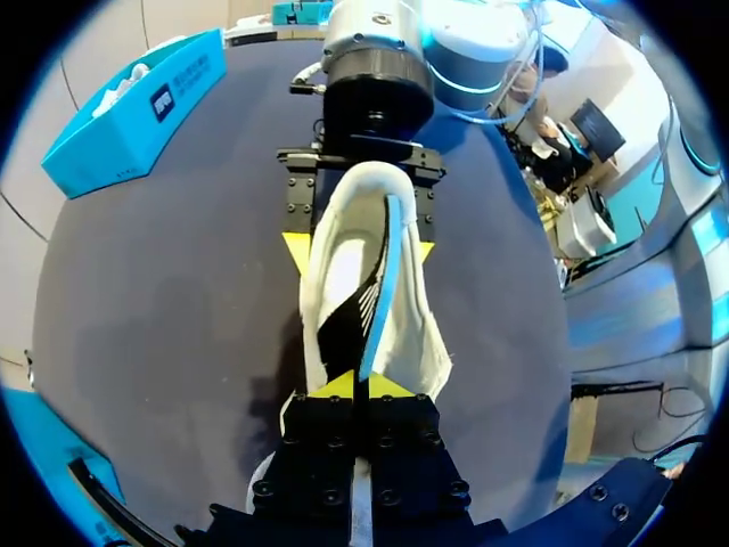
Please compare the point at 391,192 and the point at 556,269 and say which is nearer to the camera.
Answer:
the point at 391,192
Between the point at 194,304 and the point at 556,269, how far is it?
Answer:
approx. 49 centimetres
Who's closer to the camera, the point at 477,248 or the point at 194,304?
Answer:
the point at 194,304
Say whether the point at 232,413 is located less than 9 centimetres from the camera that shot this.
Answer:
no
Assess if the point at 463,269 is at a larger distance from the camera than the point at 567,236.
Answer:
no
